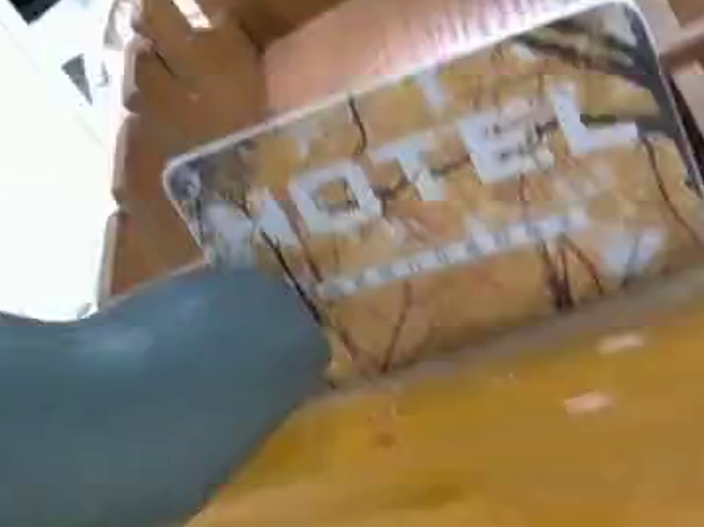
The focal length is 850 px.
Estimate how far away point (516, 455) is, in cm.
9.8
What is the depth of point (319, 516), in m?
0.110
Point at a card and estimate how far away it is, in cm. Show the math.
Pixel: (457, 187)
Edge pixels: (281, 264), (679, 115)
Apparent size = √((679 - 281)² + (264 - 115)²) = 425 px
Actual size ≈ 4.6 cm
Distance from the camera = focal length × actual size / apparent size = 850 × 4.6 / 425 = 9.2 cm
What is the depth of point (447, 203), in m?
0.092
